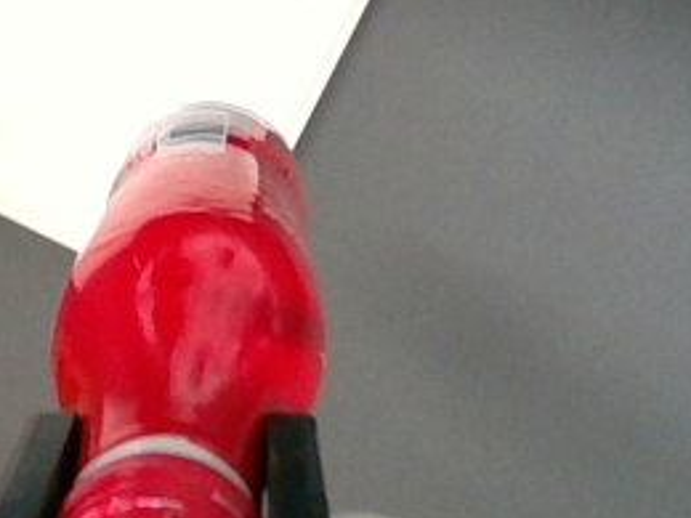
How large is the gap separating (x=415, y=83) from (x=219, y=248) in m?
0.389

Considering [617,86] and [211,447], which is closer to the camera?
[211,447]

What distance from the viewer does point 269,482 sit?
0.132 meters

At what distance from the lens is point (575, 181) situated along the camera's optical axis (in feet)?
1.870

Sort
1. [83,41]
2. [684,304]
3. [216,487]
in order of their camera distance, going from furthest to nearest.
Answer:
[684,304] → [83,41] → [216,487]

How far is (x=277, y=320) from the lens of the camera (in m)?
0.171

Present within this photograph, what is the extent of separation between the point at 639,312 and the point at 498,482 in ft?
0.409

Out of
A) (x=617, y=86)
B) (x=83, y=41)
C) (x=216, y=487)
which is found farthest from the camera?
(x=617, y=86)

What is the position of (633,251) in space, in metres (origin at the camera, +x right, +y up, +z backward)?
(0.155, 0.006, -0.584)

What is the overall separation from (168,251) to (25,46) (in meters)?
0.392

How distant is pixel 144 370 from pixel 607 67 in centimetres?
45.0

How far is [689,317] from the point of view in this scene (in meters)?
0.597

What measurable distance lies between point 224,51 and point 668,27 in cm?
23.5

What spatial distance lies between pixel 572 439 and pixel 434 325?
10.4cm

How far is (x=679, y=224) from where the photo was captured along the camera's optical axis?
0.581 metres

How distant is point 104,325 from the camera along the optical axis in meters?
0.163

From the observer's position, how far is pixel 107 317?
165mm

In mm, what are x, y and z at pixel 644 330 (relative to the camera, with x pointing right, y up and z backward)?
(163, -38, -597)

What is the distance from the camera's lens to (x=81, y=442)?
0.149m

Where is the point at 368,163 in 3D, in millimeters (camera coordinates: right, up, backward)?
(11, 52, -557)

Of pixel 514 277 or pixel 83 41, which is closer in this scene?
pixel 83 41

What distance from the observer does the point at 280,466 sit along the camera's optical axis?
13.6 centimetres
